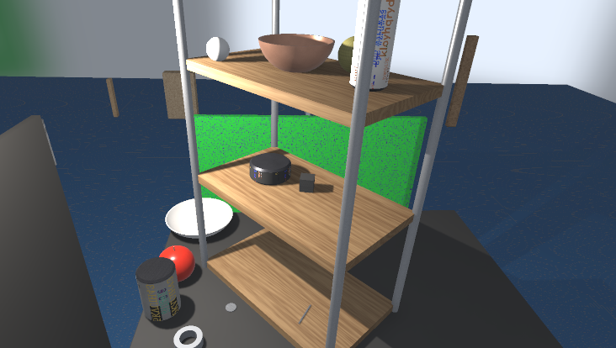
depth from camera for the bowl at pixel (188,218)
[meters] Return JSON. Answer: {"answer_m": 1.040}
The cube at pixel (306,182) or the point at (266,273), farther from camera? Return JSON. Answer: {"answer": "point at (266,273)"}
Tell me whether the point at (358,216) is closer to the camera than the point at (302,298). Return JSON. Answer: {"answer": true}
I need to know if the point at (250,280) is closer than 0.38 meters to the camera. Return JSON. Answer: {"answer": false}
